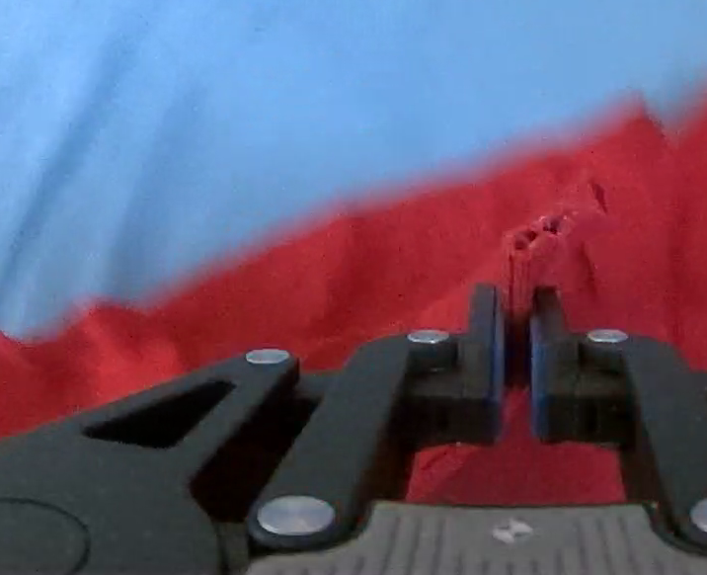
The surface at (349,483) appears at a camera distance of 6.9 centimetres.
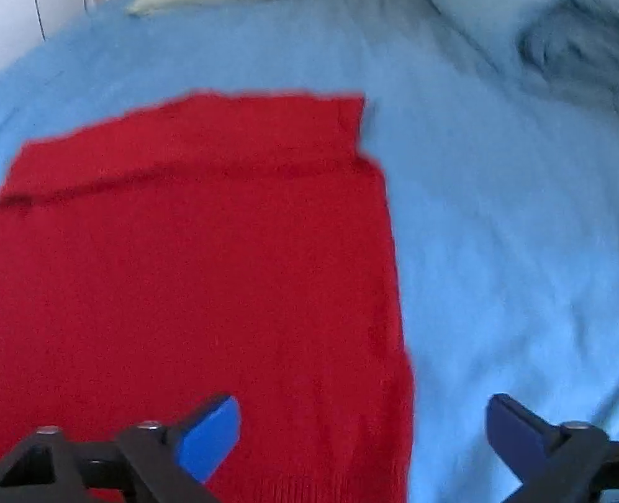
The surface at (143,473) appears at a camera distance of 7.2 centimetres.
